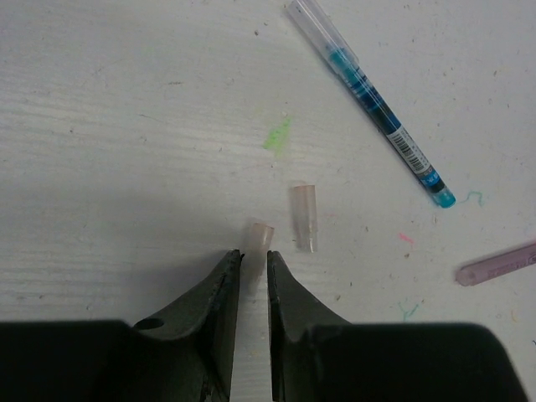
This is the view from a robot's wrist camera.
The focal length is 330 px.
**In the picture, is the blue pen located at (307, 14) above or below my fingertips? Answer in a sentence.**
In the picture, the blue pen located at (307, 14) is above the fingertips.

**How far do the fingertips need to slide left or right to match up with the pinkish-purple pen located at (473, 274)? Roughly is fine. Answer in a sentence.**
The left/right gap between the gripper fingers and the pinkish-purple pen located at (473, 274) measures 130 mm right.

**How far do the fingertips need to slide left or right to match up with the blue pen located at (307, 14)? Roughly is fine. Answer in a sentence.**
The left/right gap between the gripper fingers and the blue pen located at (307, 14) measures 26 mm right.

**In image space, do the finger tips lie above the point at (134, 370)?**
Yes.

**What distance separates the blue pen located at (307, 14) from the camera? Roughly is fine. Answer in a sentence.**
The range from the camera to the blue pen located at (307, 14) is 161 mm.

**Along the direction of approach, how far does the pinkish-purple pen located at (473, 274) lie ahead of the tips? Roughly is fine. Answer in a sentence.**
To be level with the pinkish-purple pen located at (473, 274), the gripper must still advance 18 mm.

